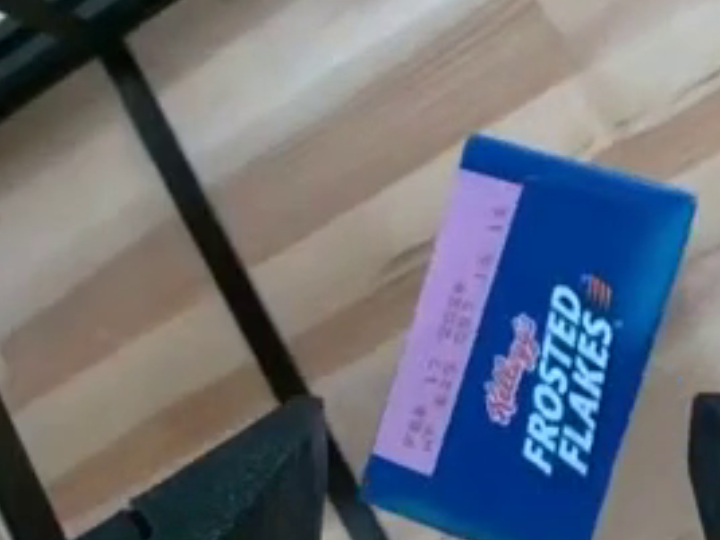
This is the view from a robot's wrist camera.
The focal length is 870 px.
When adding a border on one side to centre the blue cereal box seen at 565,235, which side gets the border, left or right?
right
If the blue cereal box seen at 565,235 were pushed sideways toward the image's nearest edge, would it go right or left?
right
